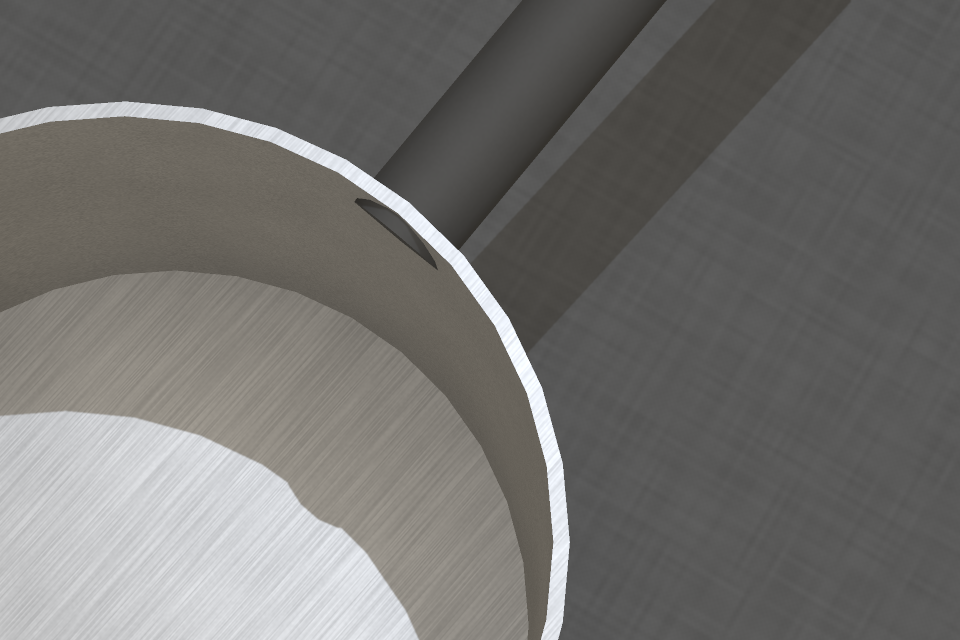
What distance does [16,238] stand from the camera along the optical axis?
552 millimetres

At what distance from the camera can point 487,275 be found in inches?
23.35

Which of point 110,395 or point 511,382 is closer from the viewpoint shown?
point 511,382

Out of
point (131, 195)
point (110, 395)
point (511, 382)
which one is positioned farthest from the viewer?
point (110, 395)

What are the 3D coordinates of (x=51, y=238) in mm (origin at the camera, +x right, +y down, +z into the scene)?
(-91, -17, 558)

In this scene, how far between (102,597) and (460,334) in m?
0.11

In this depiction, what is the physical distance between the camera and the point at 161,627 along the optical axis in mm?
566

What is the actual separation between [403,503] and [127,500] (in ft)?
0.20

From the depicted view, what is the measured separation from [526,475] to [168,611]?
3.72 inches

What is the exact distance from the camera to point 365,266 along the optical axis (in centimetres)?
54.3

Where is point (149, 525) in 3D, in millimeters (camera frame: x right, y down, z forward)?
(-72, 45, 573)

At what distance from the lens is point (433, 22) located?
61.0 cm

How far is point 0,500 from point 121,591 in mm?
34

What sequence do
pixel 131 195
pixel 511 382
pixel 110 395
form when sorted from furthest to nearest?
pixel 110 395 > pixel 131 195 > pixel 511 382

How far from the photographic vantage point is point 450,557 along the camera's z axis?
0.57 meters

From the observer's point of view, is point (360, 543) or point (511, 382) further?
point (360, 543)

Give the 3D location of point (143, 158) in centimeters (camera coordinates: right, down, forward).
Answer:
(-6.7, -3.2, 52.3)

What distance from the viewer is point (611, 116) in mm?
604

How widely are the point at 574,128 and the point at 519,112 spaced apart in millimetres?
105

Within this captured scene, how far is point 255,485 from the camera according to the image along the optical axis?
1.887 ft

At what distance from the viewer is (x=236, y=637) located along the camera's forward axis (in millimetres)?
566

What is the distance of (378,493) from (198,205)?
0.253ft
